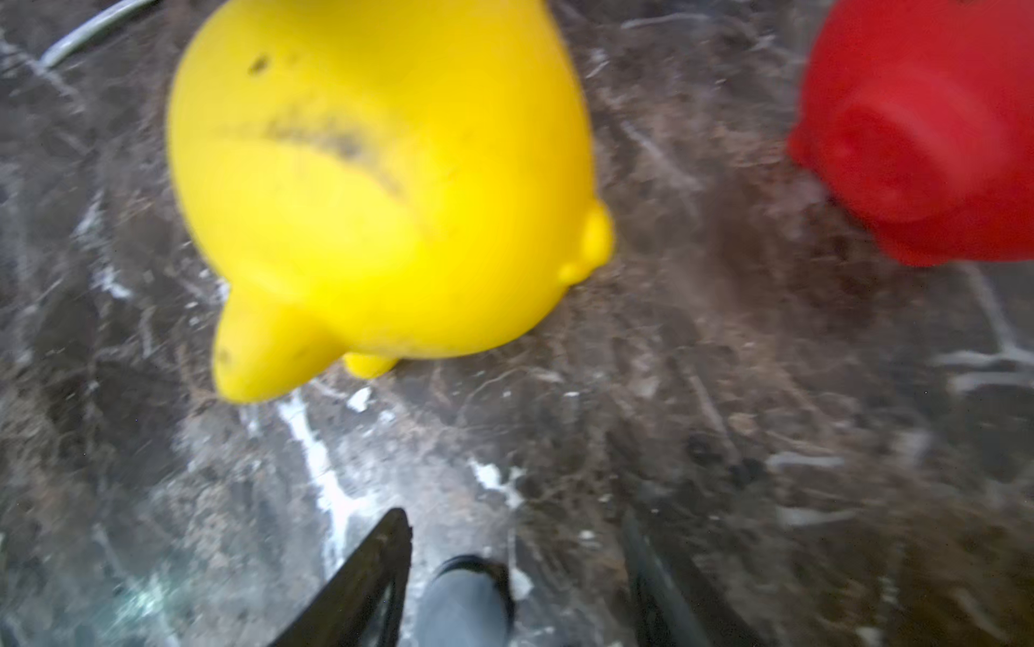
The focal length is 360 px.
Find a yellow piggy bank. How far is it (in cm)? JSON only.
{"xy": [393, 207], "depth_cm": 7.1}
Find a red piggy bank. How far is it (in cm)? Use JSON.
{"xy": [913, 133], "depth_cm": 8.8}
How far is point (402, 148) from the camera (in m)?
0.069
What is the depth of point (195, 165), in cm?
7.8
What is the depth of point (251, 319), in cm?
8.3
